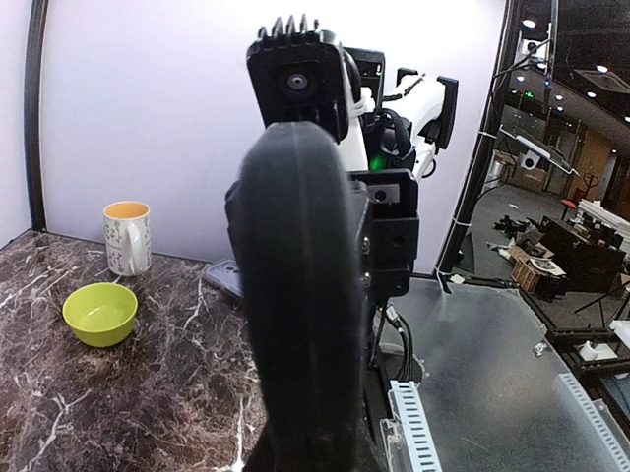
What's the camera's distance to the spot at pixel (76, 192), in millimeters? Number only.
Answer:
673
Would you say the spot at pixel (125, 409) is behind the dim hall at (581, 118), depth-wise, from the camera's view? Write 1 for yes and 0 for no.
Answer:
0
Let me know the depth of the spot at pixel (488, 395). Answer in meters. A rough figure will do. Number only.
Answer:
0.44
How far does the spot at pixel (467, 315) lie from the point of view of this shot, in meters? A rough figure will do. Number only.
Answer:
0.64
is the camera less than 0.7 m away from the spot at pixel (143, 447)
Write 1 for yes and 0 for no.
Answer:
1
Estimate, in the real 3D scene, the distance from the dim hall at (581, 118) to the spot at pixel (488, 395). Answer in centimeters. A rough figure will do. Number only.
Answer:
562
